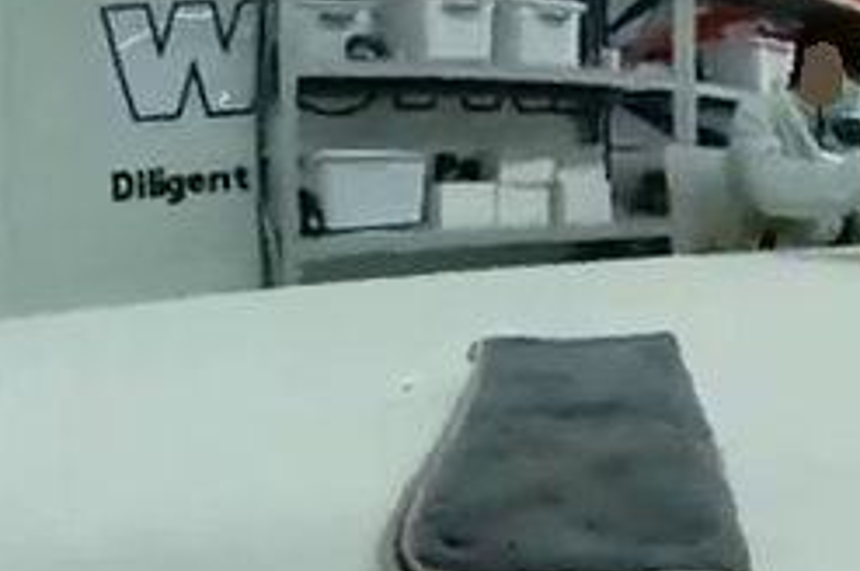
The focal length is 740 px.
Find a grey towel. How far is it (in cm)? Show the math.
Position in the image: (572, 496)
Edges: (412, 480), (725, 480)
Span in the image = 725 - 412 = 313 px
Real span ≈ 16.5 cm
Depth = focal length × real span / span in the image = 740 × 16.5 / 313 = 39.0 cm
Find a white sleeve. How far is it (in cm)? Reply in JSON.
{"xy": [788, 186], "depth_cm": 161.2}
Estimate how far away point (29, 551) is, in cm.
32.9
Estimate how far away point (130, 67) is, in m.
2.303
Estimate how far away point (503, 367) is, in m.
0.560
